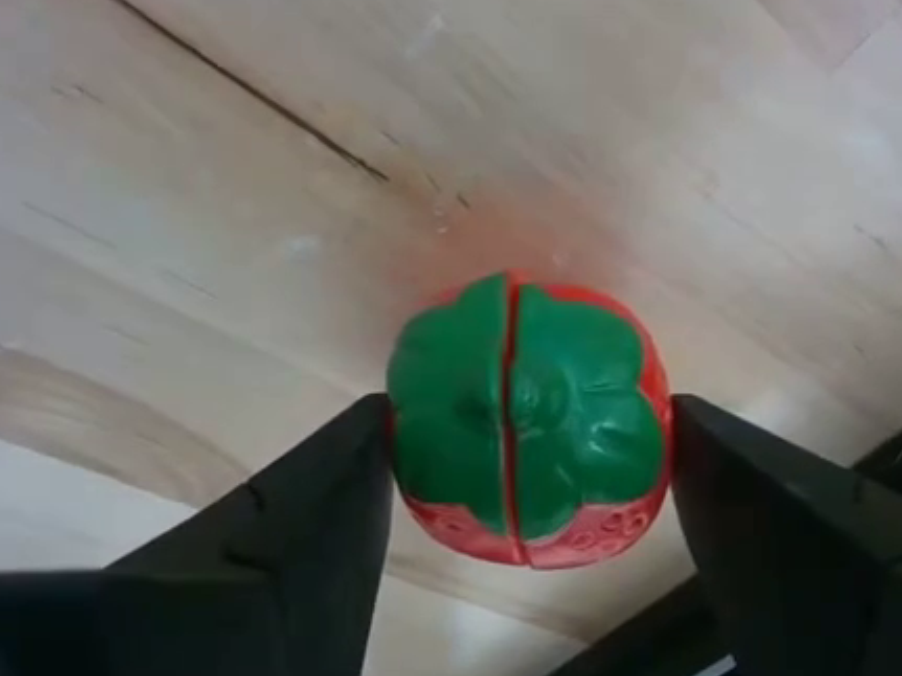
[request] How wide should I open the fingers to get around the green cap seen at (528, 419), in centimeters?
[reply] Probably around 3.5 cm.
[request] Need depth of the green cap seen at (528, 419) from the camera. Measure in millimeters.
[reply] It's roughly 90 mm from the lens.
